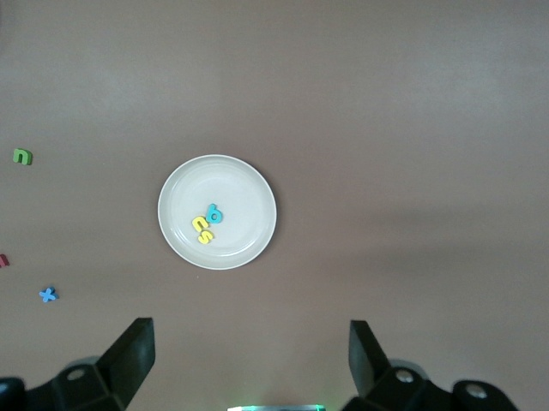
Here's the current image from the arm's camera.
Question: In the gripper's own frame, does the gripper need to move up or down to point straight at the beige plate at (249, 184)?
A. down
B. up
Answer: B

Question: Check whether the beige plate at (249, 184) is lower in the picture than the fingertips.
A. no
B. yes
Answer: A

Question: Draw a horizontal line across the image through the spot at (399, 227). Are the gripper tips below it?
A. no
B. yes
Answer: B

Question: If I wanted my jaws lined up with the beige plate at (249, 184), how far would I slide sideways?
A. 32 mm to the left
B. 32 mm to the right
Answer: A

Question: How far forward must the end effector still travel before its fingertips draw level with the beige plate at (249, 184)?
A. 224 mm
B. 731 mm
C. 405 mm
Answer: C

